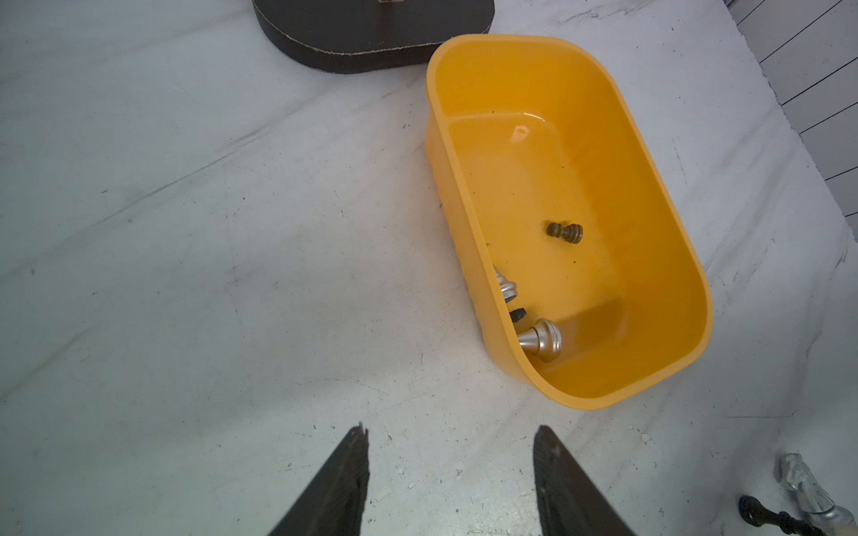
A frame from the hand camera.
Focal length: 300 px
The separation between the fingertips and the dark pawn measures 20.6cm.
With the gripper as reference, the yellow storage box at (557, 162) sits to the right.
The up/down offset of the yellow storage box from the tool axis, in the gripper's own frame, is 4.3cm up.
The along-axis distance from the fingertips to the yellow storage box works out to 23.0cm.
